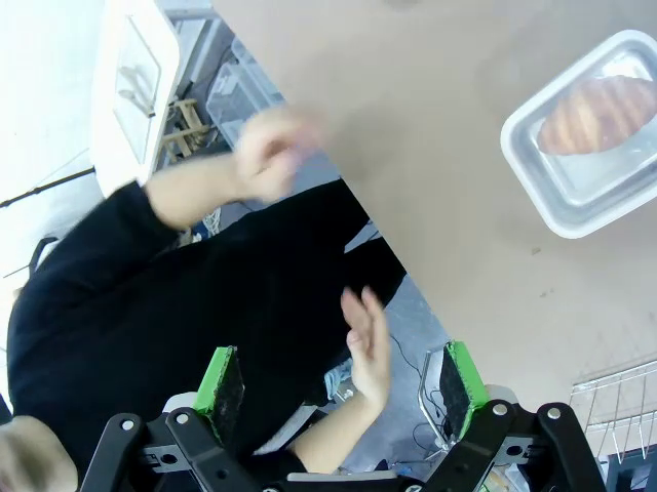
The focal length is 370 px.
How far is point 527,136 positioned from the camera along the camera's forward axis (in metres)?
0.320

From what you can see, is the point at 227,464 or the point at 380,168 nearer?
the point at 227,464

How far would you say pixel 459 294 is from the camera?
487 millimetres

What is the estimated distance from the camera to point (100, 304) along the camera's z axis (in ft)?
1.367

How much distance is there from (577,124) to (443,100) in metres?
0.165

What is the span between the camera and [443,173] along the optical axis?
433mm

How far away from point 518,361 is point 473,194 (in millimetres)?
246

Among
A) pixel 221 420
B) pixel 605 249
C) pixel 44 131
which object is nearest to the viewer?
pixel 221 420

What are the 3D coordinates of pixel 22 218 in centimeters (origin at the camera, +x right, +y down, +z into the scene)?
(-198.4, -19.6, 181.5)

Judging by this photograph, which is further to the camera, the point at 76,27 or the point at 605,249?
the point at 76,27

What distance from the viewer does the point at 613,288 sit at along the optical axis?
33.3 cm

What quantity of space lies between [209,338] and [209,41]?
1996 mm

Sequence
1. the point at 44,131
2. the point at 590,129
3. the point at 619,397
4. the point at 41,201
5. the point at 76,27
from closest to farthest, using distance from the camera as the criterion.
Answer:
the point at 590,129 < the point at 619,397 < the point at 76,27 < the point at 44,131 < the point at 41,201

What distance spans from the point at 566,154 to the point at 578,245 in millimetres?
113

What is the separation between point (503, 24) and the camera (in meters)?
0.307

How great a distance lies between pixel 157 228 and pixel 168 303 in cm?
10.1

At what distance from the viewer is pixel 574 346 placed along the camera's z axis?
1.287ft

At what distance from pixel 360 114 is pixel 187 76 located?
2138 millimetres

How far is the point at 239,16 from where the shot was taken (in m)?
0.542

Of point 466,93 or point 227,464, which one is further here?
point 466,93

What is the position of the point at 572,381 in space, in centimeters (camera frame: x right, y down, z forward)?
(33.4, 18.2, 40.8)

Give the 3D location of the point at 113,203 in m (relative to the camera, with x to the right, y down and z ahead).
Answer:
(-0.286, -0.061, 0.435)

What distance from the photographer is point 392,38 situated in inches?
15.63
